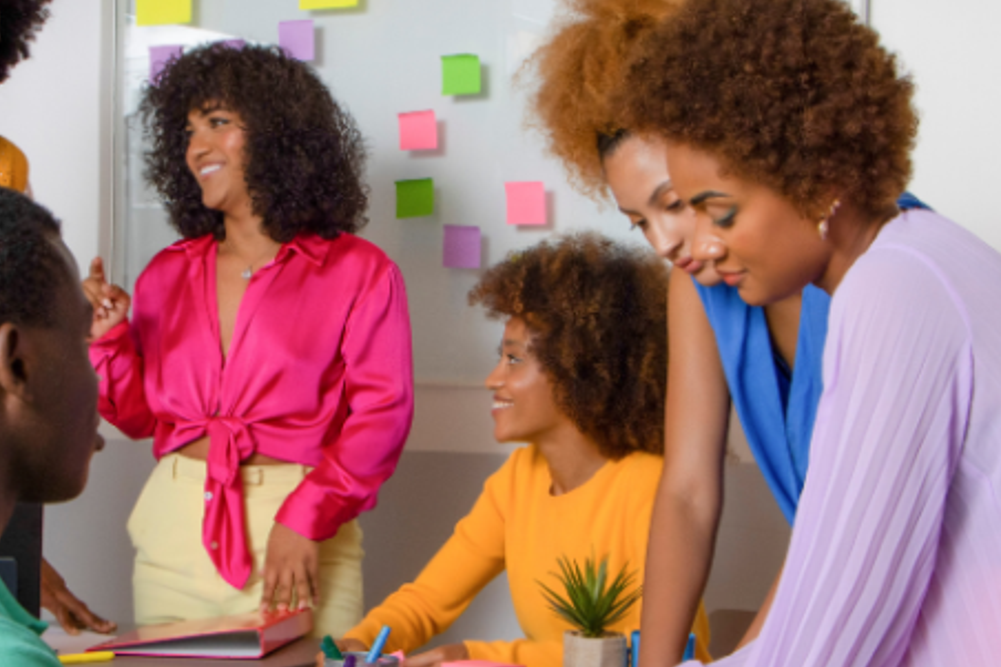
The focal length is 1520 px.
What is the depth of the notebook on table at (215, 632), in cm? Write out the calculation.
Edge pixels: (86, 651), (312, 622)
Physical span ~ 31.4 cm
Span in pixels = sqrt((312 - 86)**2 + (651 - 622)**2) = 228 px
Distance from the camera = focal length * physical span / span in pixels = 1520 * 31.4 / 228 = 209.3 cm
